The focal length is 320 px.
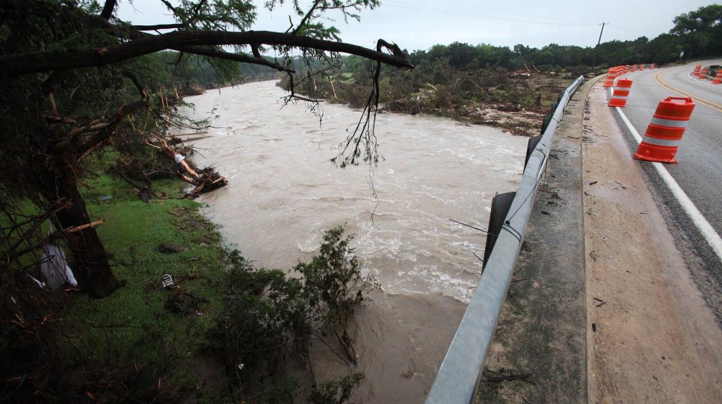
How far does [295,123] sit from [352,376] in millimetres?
17314

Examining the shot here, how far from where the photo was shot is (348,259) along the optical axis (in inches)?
259

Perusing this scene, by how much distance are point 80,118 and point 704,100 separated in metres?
20.2

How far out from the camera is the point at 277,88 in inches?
1725

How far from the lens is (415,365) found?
14.4 feet

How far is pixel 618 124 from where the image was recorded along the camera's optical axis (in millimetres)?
8227

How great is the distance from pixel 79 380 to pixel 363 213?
6.19m

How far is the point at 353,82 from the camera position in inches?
1160

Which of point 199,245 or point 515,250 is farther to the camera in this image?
point 199,245

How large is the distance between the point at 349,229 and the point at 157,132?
867 cm

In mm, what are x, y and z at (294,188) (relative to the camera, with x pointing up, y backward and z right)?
(437, -10148, -2097)

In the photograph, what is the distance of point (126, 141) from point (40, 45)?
2.27m

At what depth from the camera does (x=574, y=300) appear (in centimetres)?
198

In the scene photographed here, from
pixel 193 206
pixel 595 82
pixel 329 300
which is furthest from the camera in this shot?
pixel 595 82

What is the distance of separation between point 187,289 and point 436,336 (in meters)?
4.01

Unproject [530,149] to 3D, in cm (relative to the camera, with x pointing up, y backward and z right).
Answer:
(63, -381, 201)

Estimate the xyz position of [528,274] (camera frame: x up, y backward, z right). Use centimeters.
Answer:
(-50, -221, 115)

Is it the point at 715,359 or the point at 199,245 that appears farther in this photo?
the point at 199,245

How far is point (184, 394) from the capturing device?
352 cm

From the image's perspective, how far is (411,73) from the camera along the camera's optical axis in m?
28.4

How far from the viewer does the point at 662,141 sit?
17.4 ft

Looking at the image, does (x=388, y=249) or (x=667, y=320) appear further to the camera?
(x=388, y=249)

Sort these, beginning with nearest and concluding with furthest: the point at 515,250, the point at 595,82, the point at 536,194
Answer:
the point at 515,250 → the point at 536,194 → the point at 595,82
